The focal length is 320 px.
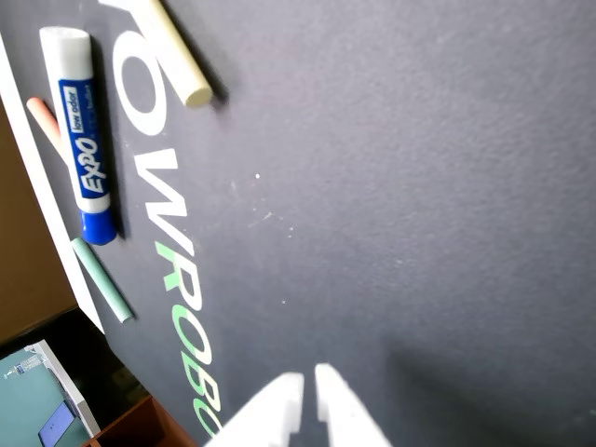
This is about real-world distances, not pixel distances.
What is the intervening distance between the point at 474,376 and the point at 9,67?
347 millimetres

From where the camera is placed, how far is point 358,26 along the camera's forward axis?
0.067 m

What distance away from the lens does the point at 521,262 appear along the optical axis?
0.206 feet

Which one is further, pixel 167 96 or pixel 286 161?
pixel 167 96

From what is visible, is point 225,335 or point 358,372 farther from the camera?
point 225,335

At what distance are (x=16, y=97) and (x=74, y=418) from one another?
1923mm

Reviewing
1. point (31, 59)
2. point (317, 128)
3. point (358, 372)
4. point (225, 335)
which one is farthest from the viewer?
point (31, 59)

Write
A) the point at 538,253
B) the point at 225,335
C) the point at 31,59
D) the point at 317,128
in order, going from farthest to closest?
the point at 31,59, the point at 225,335, the point at 317,128, the point at 538,253

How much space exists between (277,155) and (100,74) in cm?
11.1

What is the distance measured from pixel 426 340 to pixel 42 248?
0.518 meters

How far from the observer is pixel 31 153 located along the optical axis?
284 millimetres

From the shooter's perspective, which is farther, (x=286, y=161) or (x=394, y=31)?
(x=286, y=161)

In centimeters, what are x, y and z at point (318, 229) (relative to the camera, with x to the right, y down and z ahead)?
(0.6, 0.0, 9.4)

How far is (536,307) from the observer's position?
64 millimetres

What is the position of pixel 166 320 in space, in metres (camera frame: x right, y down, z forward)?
(-0.084, 0.060, 0.209)

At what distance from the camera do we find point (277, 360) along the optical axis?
5.35 inches

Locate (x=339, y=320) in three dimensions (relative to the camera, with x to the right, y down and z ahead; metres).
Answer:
(0.014, 0.029, 0.102)

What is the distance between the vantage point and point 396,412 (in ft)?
0.328

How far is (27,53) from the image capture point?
20.4 centimetres

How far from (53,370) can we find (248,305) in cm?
181.0

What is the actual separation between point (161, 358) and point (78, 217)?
128 mm

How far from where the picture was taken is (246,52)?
88 millimetres

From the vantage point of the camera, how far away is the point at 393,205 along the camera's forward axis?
7.6 cm
